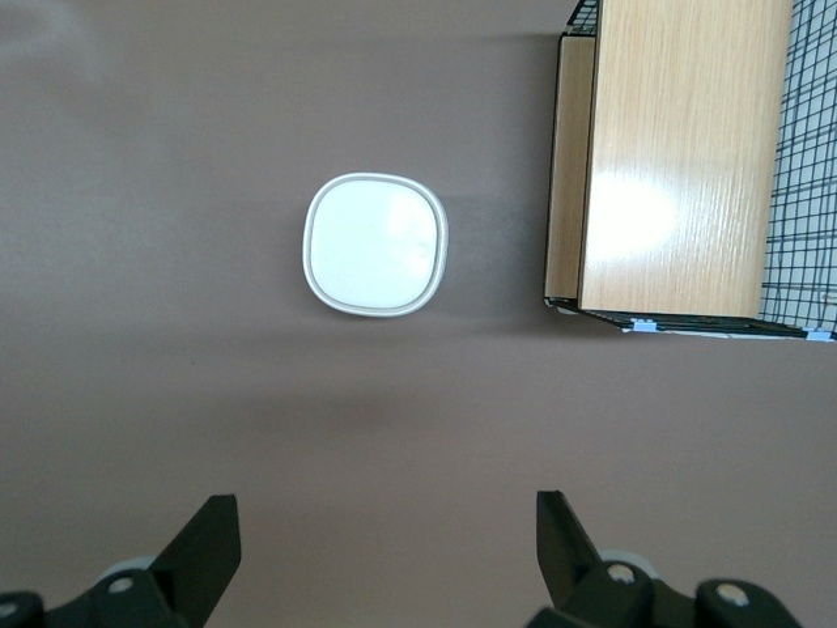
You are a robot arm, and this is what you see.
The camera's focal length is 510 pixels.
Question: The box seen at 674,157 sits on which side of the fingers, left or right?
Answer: right

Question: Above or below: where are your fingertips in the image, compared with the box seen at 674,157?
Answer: below

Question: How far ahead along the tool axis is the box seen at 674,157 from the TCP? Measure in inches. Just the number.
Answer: 11.4

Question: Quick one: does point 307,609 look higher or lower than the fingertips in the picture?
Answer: lower

